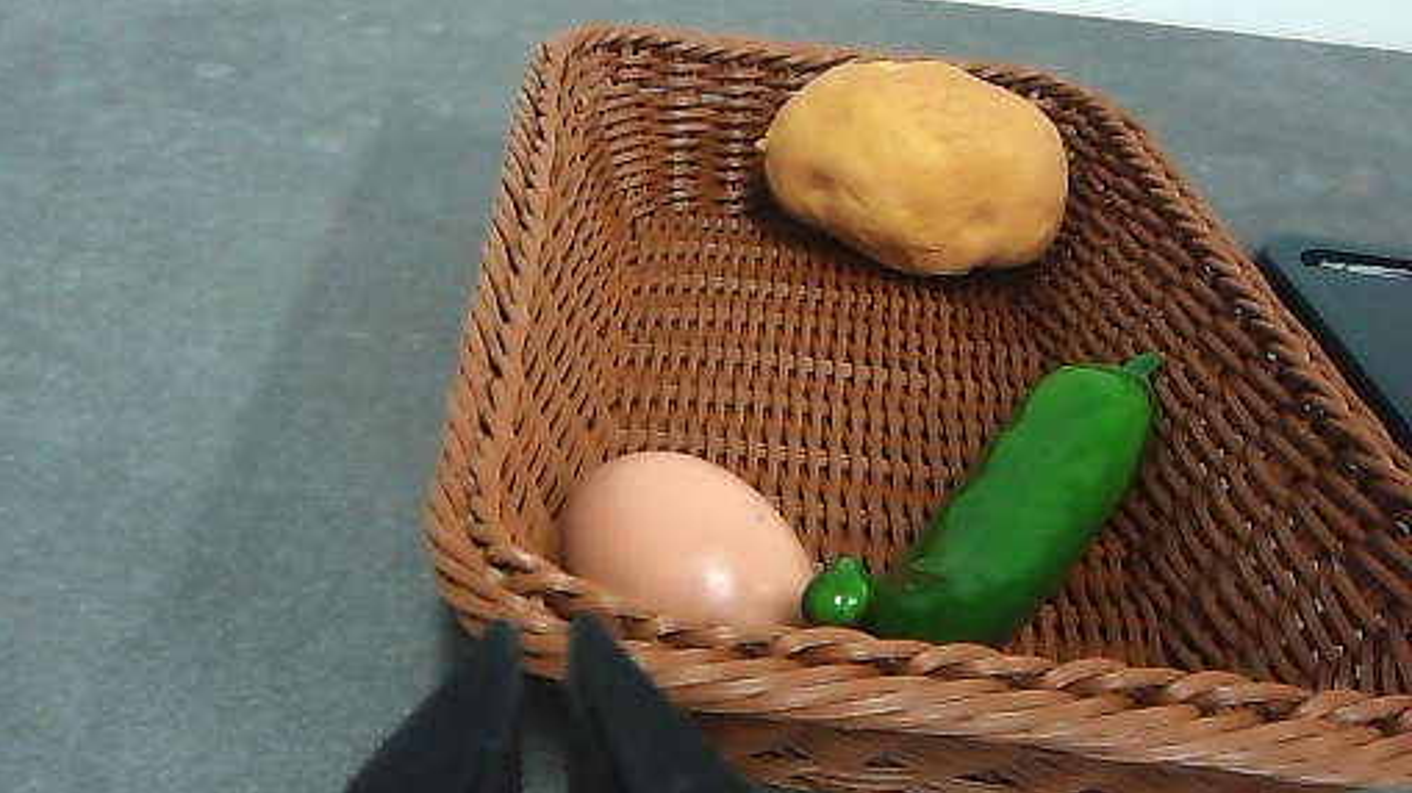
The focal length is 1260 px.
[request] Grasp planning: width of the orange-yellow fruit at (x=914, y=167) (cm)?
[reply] 6.5
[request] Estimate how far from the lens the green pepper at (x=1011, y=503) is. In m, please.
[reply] 0.275
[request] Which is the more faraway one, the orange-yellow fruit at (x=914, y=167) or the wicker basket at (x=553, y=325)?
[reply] orange-yellow fruit
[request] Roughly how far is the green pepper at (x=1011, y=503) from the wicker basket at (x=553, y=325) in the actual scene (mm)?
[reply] 110
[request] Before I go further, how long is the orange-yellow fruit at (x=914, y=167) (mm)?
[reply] 91
